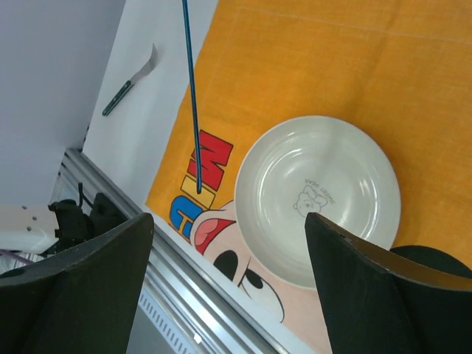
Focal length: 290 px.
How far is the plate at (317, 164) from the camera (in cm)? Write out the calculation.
Actual size ≈ 19.7 cm
Edge pixels: (242, 234), (387, 158)
Size in pixels = √((387 - 242)² + (234 - 158)²) = 164 px
Depth = focal length × actual size / size in pixels = 290 × 19.7 / 164 = 34.8 cm
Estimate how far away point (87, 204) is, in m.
0.665
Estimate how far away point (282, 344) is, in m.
0.372
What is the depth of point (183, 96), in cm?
49.2
